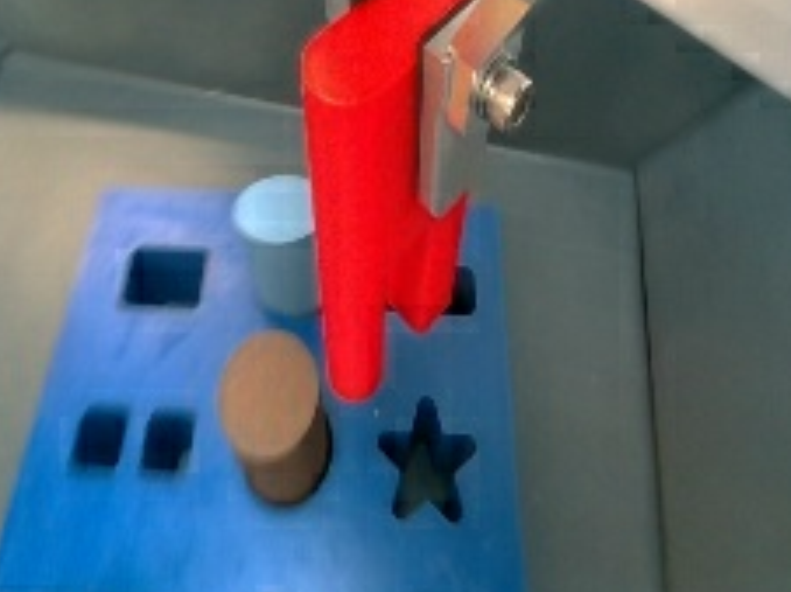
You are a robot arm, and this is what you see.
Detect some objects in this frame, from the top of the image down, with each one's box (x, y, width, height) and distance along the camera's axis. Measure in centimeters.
1. light blue cylinder: [231, 175, 87, 140]; 24.7 cm
2. brown cylinder: [217, 329, 112, 175]; 21.1 cm

